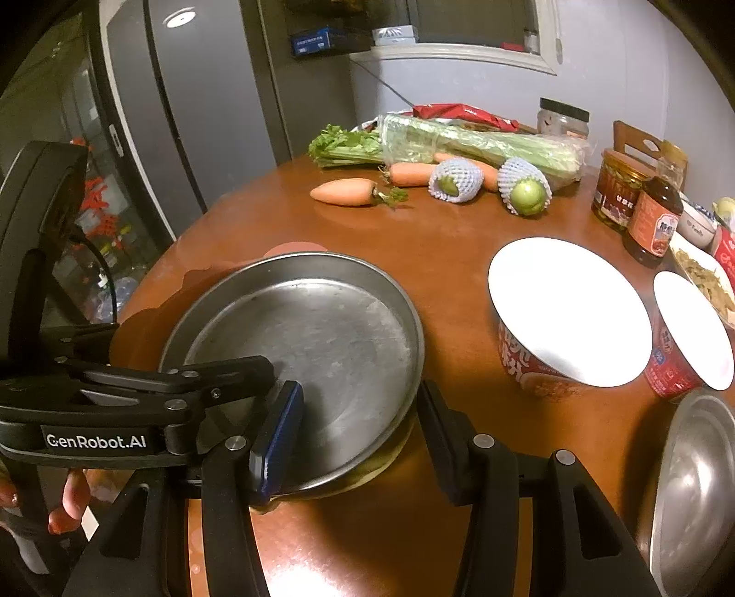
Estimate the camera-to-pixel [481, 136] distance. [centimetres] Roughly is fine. Looks like 28 cm.
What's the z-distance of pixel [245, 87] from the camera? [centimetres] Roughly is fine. It's 57 cm away.
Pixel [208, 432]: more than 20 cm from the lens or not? Nope
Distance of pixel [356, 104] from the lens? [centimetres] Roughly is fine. The depth is 108 cm.
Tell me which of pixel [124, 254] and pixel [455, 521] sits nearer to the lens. Pixel [455, 521] is the nearer one.
